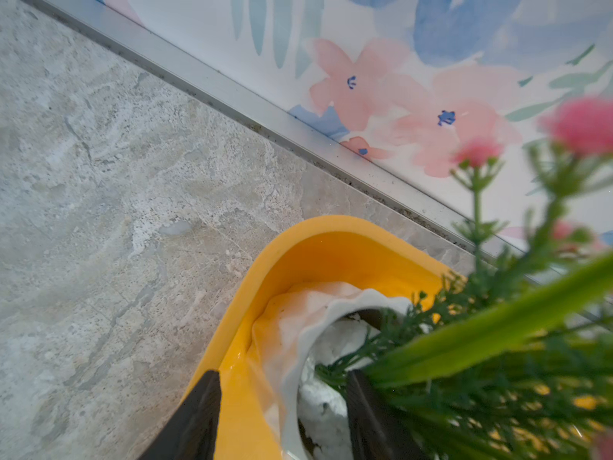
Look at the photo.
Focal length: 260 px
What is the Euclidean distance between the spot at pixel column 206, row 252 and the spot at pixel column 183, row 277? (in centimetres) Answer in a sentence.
The vector from the spot at pixel column 206, row 252 to the spot at pixel column 183, row 277 has a length of 2.1 cm.
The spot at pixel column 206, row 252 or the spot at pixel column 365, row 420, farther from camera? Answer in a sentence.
As for the spot at pixel column 206, row 252 and the spot at pixel column 365, row 420, the farther away is the spot at pixel column 206, row 252.
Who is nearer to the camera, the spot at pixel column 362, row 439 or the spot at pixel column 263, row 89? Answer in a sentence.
Of the spot at pixel column 362, row 439 and the spot at pixel column 263, row 89, the one in front from the camera's view is the spot at pixel column 362, row 439.
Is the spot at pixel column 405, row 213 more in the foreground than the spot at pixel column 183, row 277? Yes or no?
No.
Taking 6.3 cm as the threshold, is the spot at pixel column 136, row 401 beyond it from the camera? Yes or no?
Yes.
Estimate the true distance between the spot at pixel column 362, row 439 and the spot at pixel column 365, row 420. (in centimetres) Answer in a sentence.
Measured in 3D, the distance from the spot at pixel column 362, row 439 to the spot at pixel column 365, row 420 is 0.9 cm.
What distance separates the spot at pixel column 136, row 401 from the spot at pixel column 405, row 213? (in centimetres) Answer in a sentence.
Between the spot at pixel column 136, row 401 and the spot at pixel column 405, row 213, the distance is 23.6 cm.
